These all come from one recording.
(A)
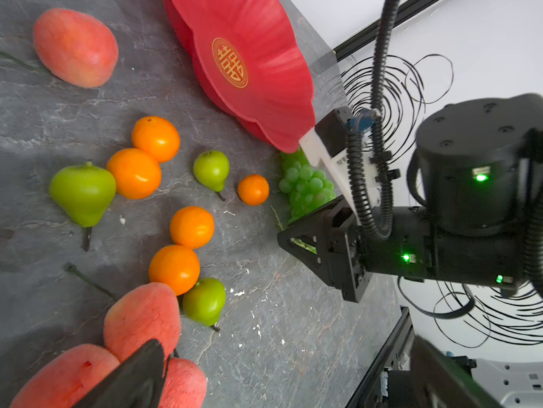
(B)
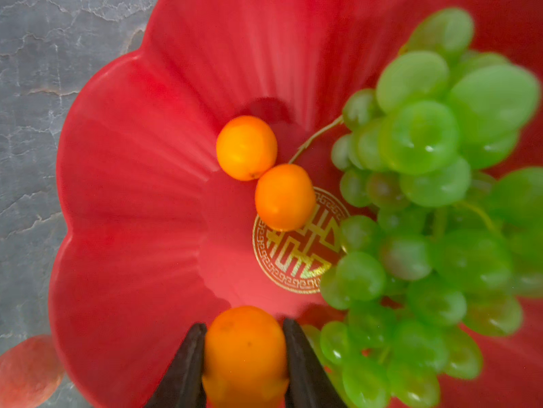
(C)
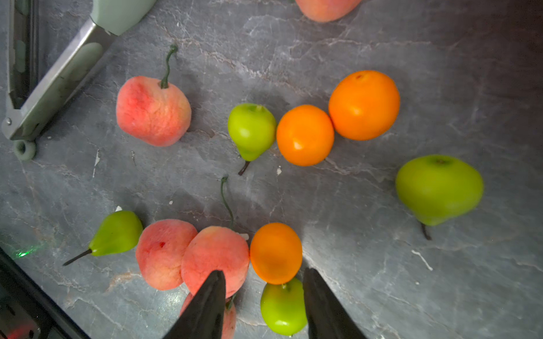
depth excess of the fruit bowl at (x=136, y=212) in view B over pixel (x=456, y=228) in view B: 1in.
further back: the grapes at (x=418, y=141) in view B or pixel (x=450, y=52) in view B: Pixel (x=450, y=52) in view B.
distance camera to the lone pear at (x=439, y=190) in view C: 4in.
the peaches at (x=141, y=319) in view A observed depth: 6in.
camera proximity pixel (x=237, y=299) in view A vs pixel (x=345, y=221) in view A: Pixel (x=345, y=221) in view A.
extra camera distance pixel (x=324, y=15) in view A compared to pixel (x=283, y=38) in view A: 11in.
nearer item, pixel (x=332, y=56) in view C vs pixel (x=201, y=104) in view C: Pixel (x=332, y=56) in view C.
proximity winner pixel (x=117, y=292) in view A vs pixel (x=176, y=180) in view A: Pixel (x=117, y=292) in view A.
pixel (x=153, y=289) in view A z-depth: 6in.
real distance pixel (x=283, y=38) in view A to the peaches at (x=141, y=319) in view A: 15in.
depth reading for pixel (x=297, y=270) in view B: 6in.
